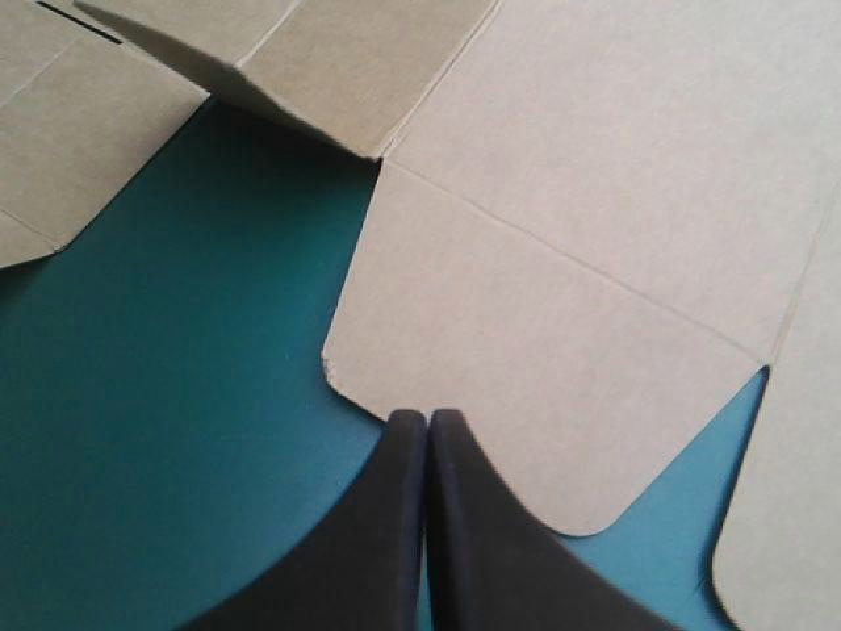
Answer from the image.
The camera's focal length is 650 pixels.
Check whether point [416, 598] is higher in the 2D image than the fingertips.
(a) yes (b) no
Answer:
b
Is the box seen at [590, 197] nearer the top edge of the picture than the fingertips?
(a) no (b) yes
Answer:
b
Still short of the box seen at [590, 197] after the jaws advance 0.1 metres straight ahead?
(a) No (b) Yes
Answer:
b
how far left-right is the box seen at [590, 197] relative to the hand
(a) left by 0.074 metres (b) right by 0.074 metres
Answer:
b
